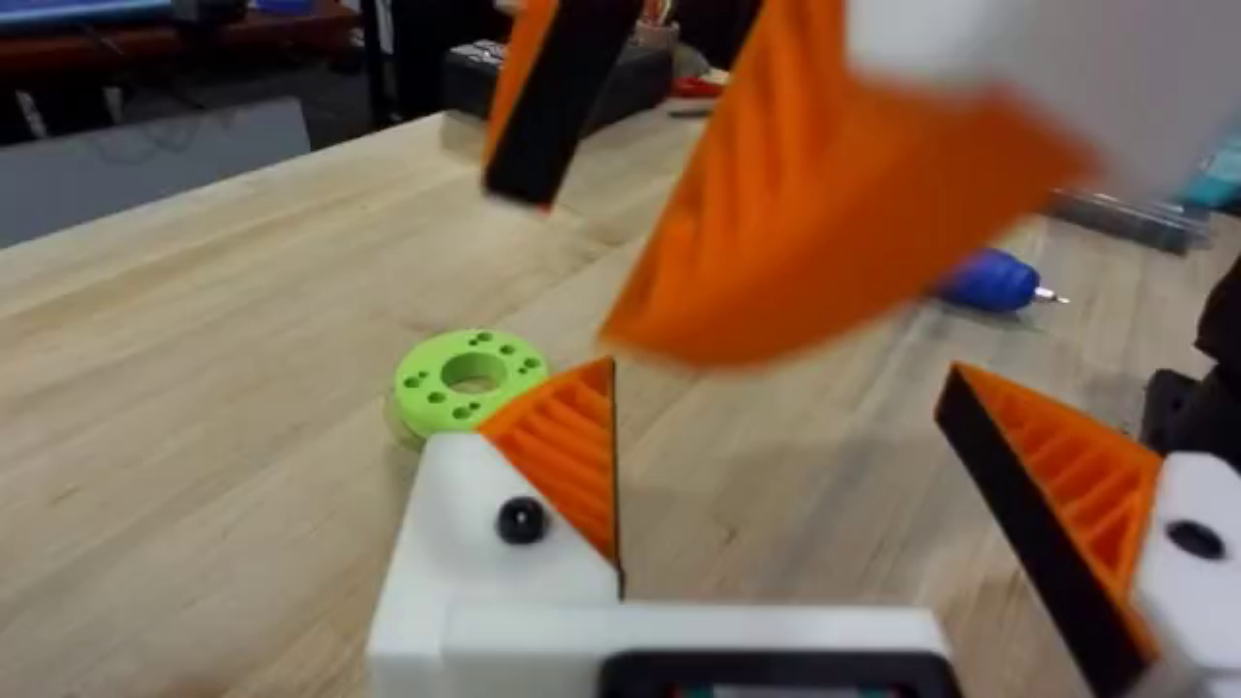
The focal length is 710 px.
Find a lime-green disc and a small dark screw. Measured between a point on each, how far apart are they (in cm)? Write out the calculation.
Lime-green disc: at (472, 367), depth ≈ 42.6 cm
Small dark screw: at (524, 522), depth ≈ 14.9 cm
Offset in the image plane ≈ 7.3 cm
Depth offset = 42.6 - 14.9 = 27.7 cm
Total distance = √(offset in the image plane² + depth offset²) = √(7.3² + 27.7²) = 28.6 cm
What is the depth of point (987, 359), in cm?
49.9
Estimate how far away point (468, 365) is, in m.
0.424
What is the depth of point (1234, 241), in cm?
69.2
